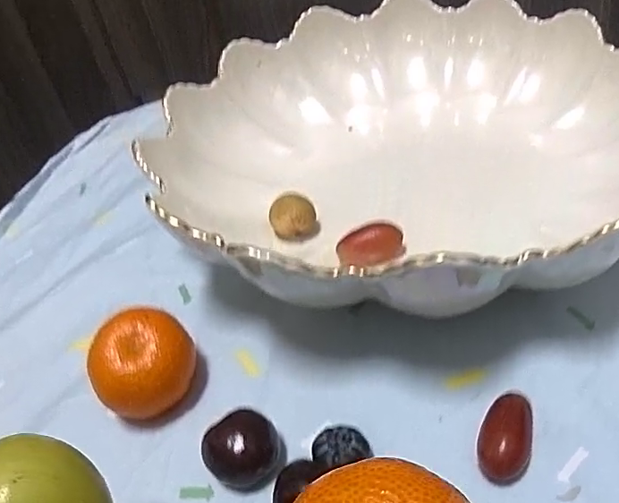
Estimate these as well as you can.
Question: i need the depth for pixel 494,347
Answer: 0.212 meters.

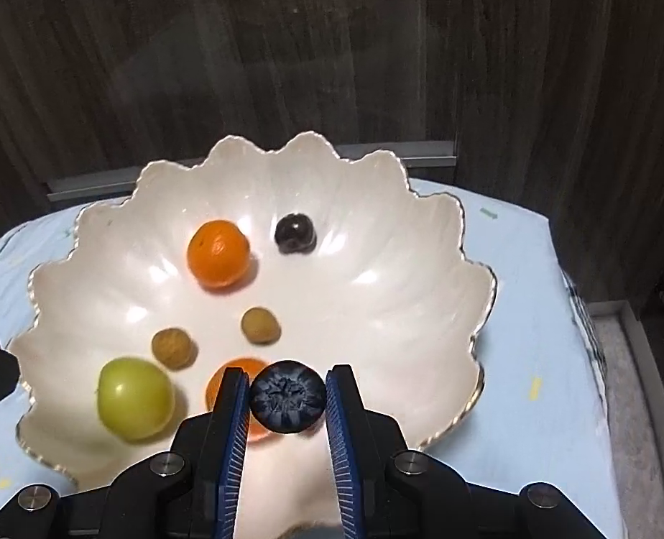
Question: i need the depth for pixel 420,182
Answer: 0.376 meters.

